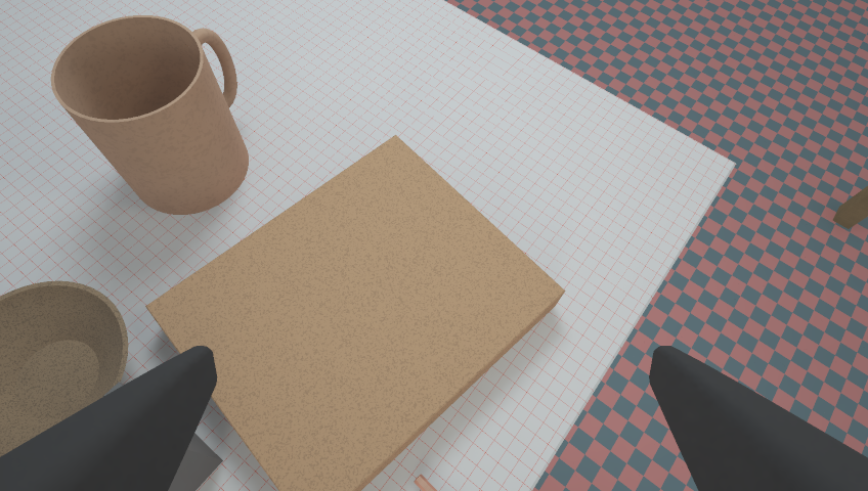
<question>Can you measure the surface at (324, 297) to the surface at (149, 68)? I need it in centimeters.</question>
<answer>around 22.2 cm</answer>
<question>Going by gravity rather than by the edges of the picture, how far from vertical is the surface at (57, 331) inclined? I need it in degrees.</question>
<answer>around 49°</answer>
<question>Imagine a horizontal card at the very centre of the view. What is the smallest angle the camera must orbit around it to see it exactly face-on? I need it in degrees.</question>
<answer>around 27°</answer>
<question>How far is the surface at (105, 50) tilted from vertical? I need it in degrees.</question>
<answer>around 0°</answer>
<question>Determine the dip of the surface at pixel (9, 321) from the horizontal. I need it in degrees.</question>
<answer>around 46°</answer>
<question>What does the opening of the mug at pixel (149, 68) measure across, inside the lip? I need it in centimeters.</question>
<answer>around 8.9 cm</answer>
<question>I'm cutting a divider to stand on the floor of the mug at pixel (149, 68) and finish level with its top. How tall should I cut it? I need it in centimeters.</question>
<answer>around 10.5 cm</answer>
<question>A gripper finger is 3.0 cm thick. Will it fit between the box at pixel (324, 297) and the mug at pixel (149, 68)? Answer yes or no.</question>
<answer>yes</answer>
